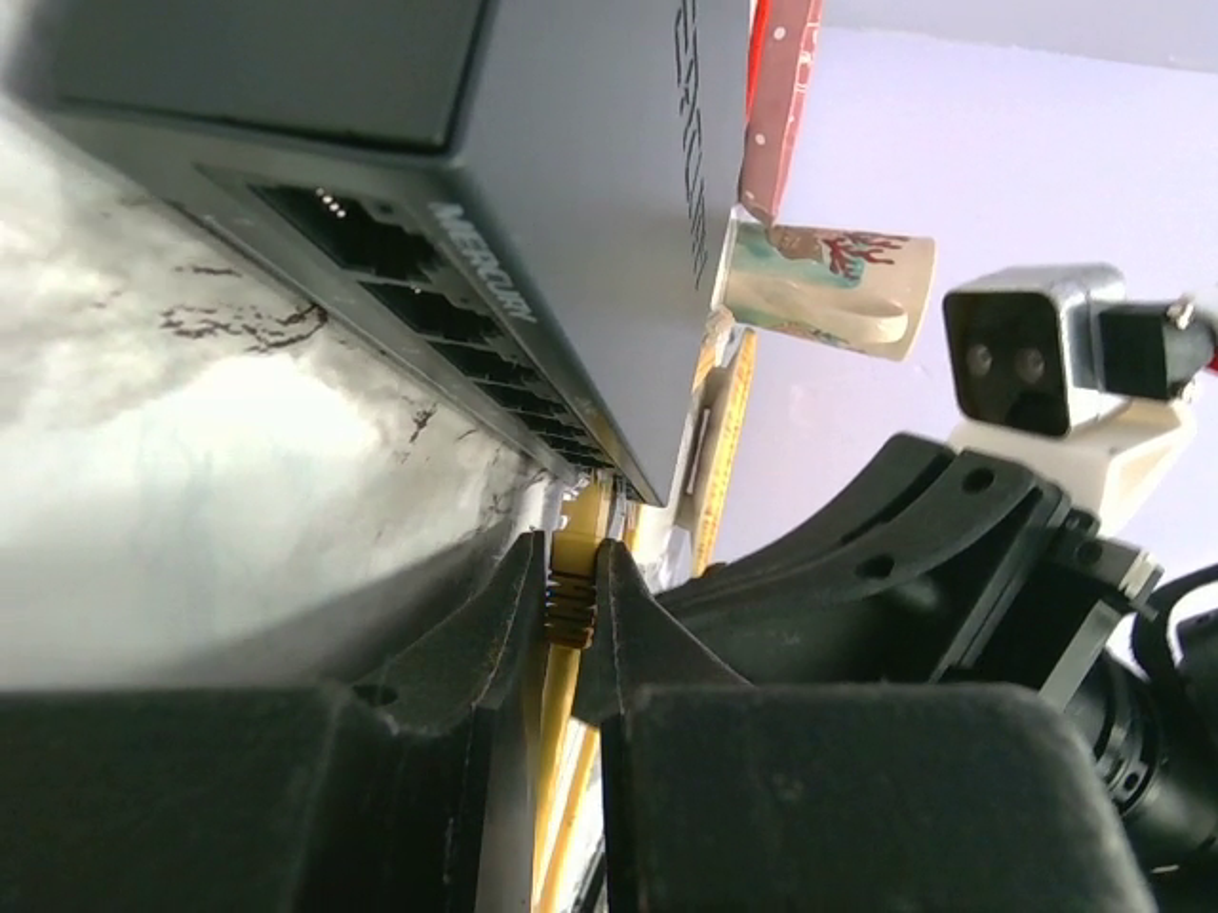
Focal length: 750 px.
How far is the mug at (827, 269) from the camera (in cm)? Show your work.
Physical span: about 8.2 cm
Endpoints: (820, 341), (832, 230)
Span in pixels = sqrt((832 - 820)^2 + (341 - 230)^2) = 112 px
Distance = focal length * physical span / span in pixels = 750 * 8.2 / 112 = 54.9 cm
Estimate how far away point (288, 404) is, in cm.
7.3
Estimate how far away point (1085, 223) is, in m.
0.683
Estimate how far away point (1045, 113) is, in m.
0.690
